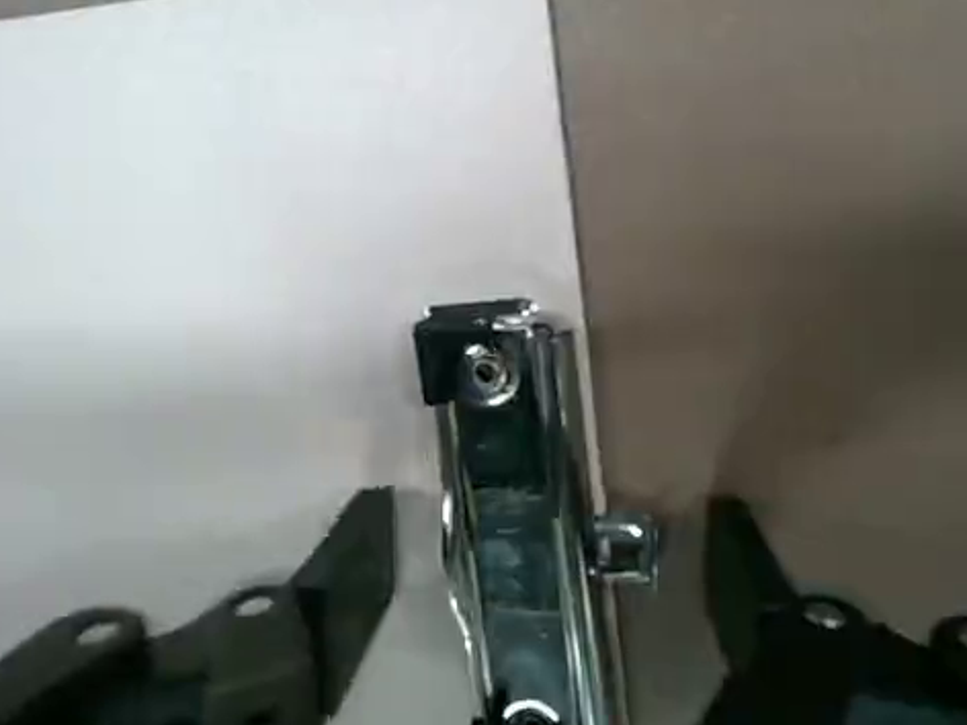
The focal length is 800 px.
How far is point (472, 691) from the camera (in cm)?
16.0
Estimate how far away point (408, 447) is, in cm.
15.4
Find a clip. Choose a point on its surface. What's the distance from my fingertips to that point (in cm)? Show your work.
Where the fingertips would meet: at (553, 525), depth ≈ 15.6 cm
Clip: at (521, 521), depth ≈ 14.1 cm
Forward = object depth − fingertip depth = 14.1 − 15.6 = -1.5 cm
Right of the fingertips ≈ -0.5 cm
Down from the fingertips ≈ -0.5 cm
Total distance = √(forward² + right² + down²) = √((-1.5)² + (-0.5)² + (-0.5)²) = 1.7 cm
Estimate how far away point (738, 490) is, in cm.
14.8
